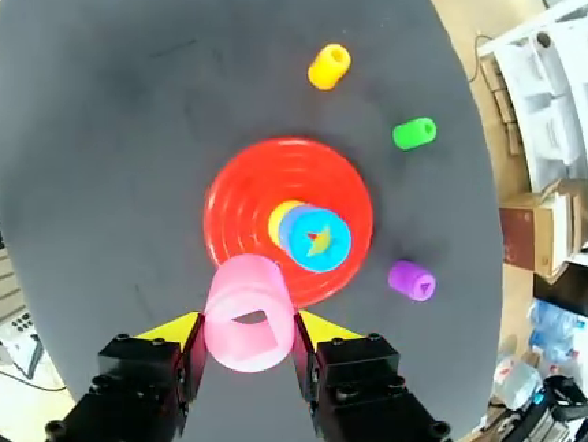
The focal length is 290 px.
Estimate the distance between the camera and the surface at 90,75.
The distance from the camera to the surface at 90,75 is 24.1 centimetres.
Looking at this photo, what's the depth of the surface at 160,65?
By my estimate, the surface at 160,65 is 25.6 centimetres from the camera.
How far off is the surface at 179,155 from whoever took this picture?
The surface at 179,155 is at a depth of 27.2 centimetres.
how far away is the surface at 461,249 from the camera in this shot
The surface at 461,249 lies at roughly 34.0 centimetres from the camera.
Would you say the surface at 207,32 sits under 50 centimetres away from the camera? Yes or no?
yes
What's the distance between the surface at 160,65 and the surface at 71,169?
The surface at 160,65 and the surface at 71,169 sit about 15.5 centimetres from each other.
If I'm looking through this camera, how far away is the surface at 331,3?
The depth at the surface at 331,3 is 27.9 centimetres.
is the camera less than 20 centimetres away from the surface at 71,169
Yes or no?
no
